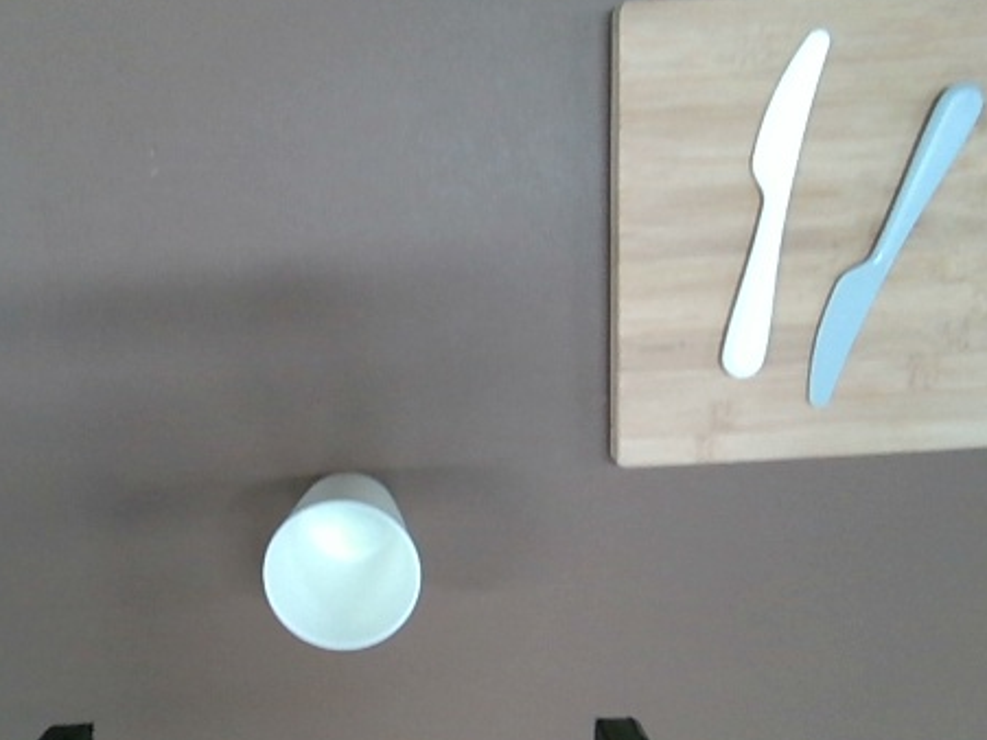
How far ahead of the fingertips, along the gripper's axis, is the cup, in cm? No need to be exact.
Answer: about 32 cm
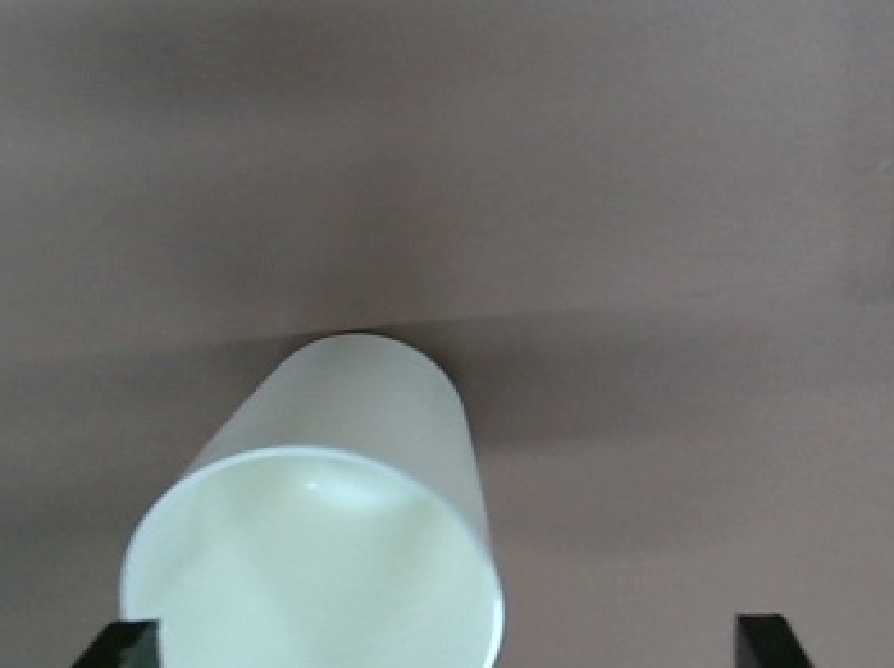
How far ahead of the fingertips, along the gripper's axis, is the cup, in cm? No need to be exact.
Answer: about 9 cm
